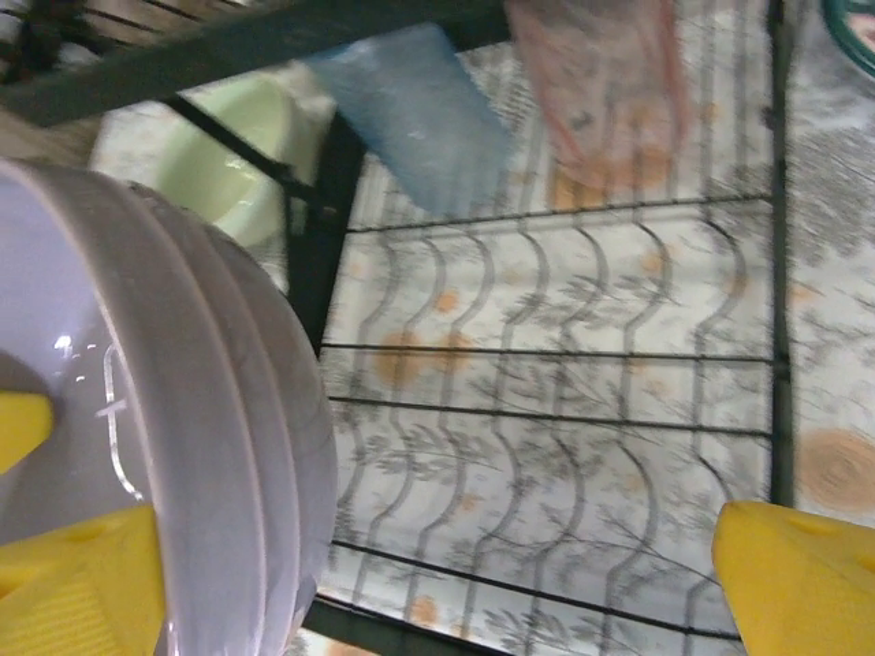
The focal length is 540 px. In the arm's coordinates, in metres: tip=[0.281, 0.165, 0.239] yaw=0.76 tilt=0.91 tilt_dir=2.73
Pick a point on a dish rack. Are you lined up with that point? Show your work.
Dish rack: at (557, 383)
Where the gripper would land if it went straight down: (638, 534)
Error right in the image ~ -0.035 m
Error up in the image ~ 0.087 m
Image right, in the arm's axes = (cos(yaw), sin(yaw)) = (cos(0.76), sin(0.76)) = (0.725, 0.689)
Image up, in the arm's axes = (-sin(yaw), cos(yaw)) = (-0.689, 0.725)
Move = error right * image right + error up * image up = -0.035 * (0.725, 0.689) + 0.087 * (-0.689, 0.725) = (-0.085, 0.039) m
Goal = tip + move = (0.281, 0.165) + (-0.085, 0.039) = (0.196, 0.204) m
Distance to move = sqrt((-0.085)**2 + 0.039**2) = 0.094 m
Lined up (within 0.02 m)? 0.094 >= 0.02, so no
